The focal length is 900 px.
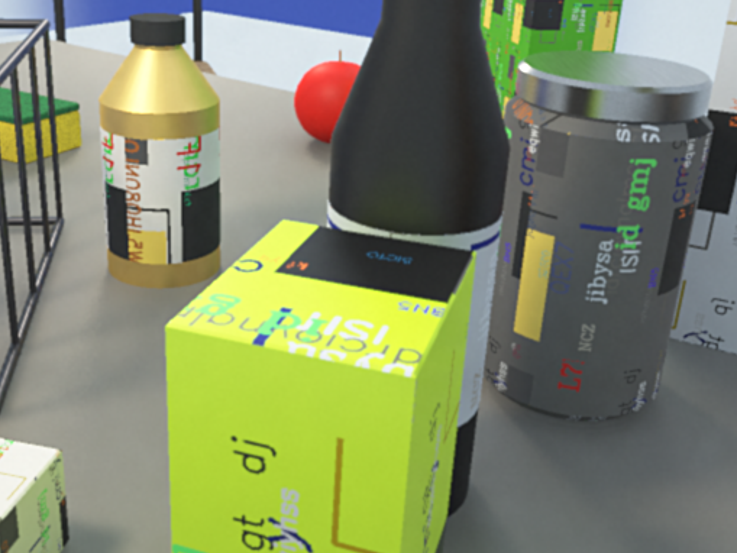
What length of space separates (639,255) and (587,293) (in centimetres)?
2.5

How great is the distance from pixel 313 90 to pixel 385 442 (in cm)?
57.1

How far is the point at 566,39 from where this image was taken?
1.720 feet

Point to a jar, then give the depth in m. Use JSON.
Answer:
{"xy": [594, 229], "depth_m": 0.365}

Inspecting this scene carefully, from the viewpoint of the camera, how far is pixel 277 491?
0.228 metres

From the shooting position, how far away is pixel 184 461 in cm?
23.3

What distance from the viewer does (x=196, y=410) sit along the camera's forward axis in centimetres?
22.6

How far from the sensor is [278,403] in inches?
8.56

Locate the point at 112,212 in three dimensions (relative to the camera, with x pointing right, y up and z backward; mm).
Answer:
(-142, 36, -494)

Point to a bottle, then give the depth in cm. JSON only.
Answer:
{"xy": [161, 161], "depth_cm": 47.3}

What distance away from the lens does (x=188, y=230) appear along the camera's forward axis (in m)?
0.495

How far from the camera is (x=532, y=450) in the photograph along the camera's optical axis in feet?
1.262

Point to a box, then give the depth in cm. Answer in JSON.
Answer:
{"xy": [316, 421], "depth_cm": 21.6}

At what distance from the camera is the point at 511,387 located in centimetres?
40.9

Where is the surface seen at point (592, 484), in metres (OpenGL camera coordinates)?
(0.089, -0.082, -0.367)
